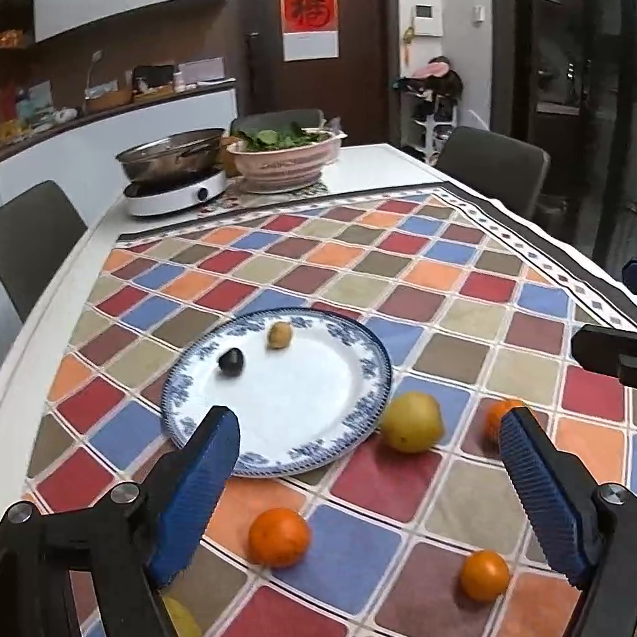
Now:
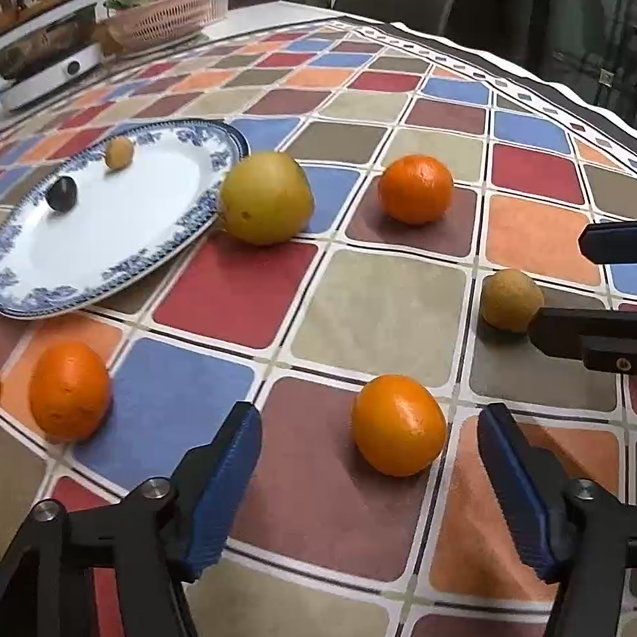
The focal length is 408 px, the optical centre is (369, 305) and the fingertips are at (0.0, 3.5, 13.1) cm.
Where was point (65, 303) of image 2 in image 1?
[261, 470]
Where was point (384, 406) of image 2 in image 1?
[479, 564]
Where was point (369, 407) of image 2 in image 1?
[470, 564]
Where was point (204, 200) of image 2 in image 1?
[362, 407]
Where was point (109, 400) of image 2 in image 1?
[307, 545]
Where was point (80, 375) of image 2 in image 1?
[298, 533]
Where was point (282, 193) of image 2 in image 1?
[428, 427]
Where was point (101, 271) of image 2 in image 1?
[287, 450]
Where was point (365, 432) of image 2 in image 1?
[469, 579]
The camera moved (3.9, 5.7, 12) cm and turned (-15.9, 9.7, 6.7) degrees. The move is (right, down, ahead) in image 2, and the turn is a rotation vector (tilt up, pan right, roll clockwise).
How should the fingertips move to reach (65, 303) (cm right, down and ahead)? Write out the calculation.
In image 1: (261, 470)
Lens distortion: too large to triangulate
Estimated depth ≈ 16.8 cm
Right of the camera ≈ -15.7 cm
Down from the camera ≈ -0.1 cm
Offset = (right, down, depth) - fingertips = (-15.7, -0.1, 16.8) - (0.0, 3.5, 13.1) = (-15.7, -3.6, 3.7) cm
Between the fingers? no
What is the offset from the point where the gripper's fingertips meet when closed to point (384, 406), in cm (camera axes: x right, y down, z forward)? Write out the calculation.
In image 1: (479, 564)
Lens distortion: too large to triangulate
Estimated depth ≈ 12.4 cm
Right of the camera = (x - centre x) * depth / focal length = (384 - 369) * 12.4 / 408 = 0.5 cm
Down from the camera = (y - centre y) * depth / focal length = (406 - 305) * 12.4 / 408 = 3.1 cm
Offset = (right, down, depth) - fingertips = (0.5, 3.1, 12.4) - (0.0, 3.5, 13.1) = (0.5, -0.4, -0.7) cm
Between the fingers? yes
